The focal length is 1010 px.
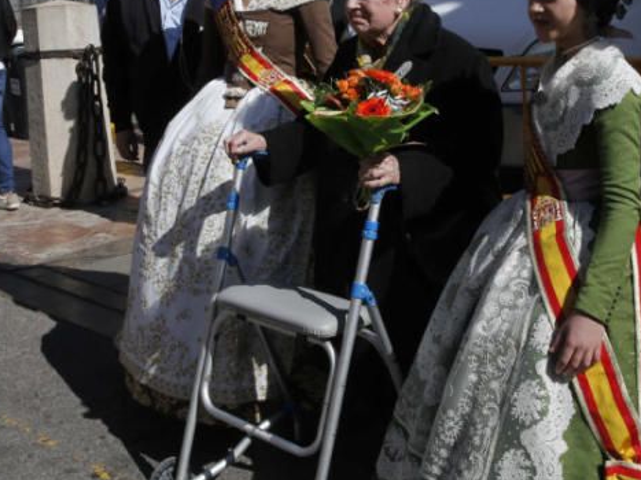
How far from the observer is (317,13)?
3.62 metres

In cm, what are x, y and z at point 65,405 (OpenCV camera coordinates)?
(-104, 67, 413)

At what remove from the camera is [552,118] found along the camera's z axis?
2.58m

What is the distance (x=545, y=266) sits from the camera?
251cm

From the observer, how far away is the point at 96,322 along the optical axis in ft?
16.6

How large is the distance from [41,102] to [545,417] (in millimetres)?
5861

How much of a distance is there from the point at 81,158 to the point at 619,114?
565 cm

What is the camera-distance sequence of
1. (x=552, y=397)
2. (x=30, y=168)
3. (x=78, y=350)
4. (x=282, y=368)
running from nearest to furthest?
(x=552, y=397) → (x=282, y=368) → (x=78, y=350) → (x=30, y=168)

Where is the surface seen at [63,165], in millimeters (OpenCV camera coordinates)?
(-1939, -567, 7539)

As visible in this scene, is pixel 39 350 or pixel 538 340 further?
pixel 39 350

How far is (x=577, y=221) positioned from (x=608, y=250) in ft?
0.55

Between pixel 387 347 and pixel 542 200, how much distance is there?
2.03 ft

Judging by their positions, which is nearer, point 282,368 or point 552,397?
point 552,397

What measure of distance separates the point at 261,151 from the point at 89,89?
467 centimetres

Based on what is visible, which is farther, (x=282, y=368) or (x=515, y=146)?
(x=515, y=146)

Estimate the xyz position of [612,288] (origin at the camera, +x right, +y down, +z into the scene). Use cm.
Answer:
(68, 11, 238)

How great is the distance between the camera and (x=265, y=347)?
132 inches

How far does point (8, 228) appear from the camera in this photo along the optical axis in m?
7.00

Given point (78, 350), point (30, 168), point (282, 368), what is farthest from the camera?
point (30, 168)

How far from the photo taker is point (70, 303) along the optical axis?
5.35m

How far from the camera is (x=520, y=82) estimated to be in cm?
505

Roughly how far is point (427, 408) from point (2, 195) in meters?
5.60

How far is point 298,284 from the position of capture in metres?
3.59
